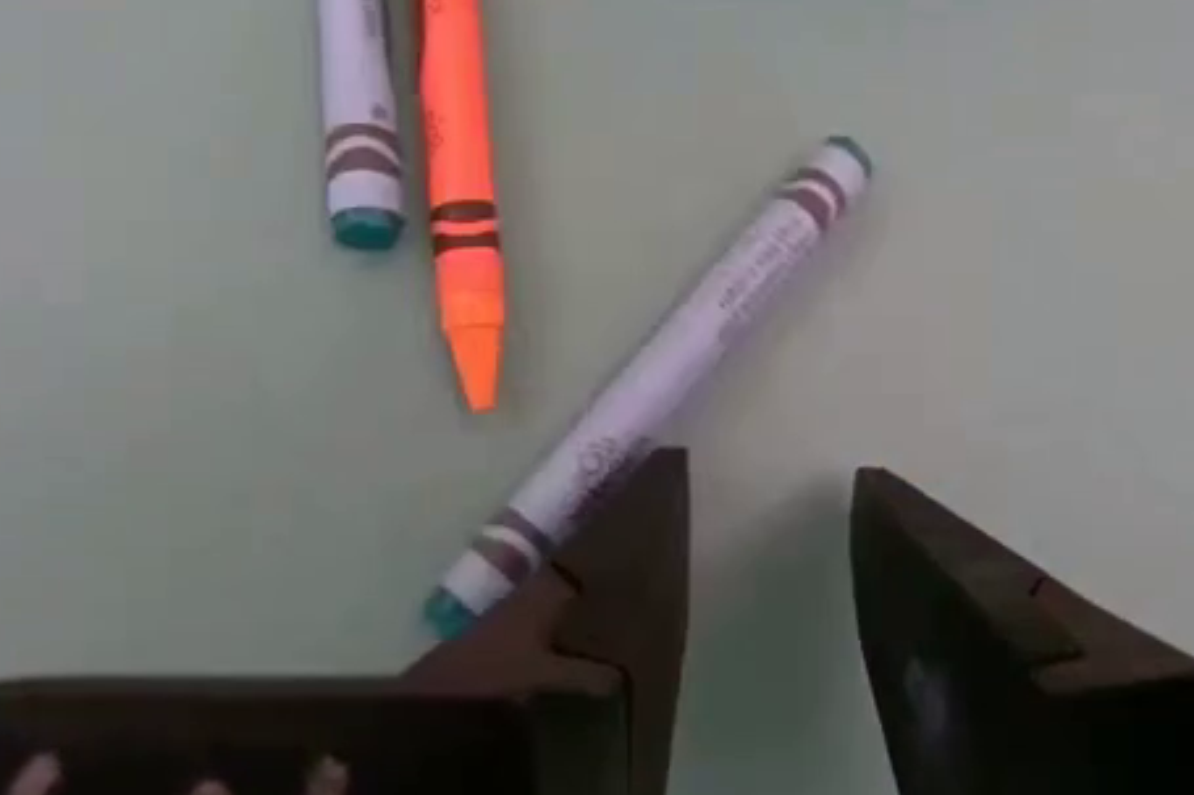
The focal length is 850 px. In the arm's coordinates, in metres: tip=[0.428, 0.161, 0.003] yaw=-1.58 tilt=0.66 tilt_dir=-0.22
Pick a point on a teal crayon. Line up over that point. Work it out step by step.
Teal crayon: at (659, 384)
Where the gripper would land: (765, 506)
Offset right in the picture: about -0.014 m
Offset up in the picture: about 0.015 m
Picture right, in the arm's axes = (cos(yaw), sin(yaw)) = (cos(-1.58), sin(-1.58)) = (-0.009, -1.000)
Picture up, in the arm's axes = (-sin(yaw), cos(yaw)) = (1.000, -0.009)
Move = offset right * picture right + offset up * picture up = -0.014 * (-0.009, -1.000) + 0.015 * (1.000, -0.009) = (0.015, 0.014) m
Target = tip + move = (0.428, 0.161) + (0.015, 0.014) = (0.443, 0.175) m
Distance to move = sqrt(0.015^2 + 0.014^2) = 0.021 m
Already lined up (within 0.02 m)? 0.021 >= 0.02, so no
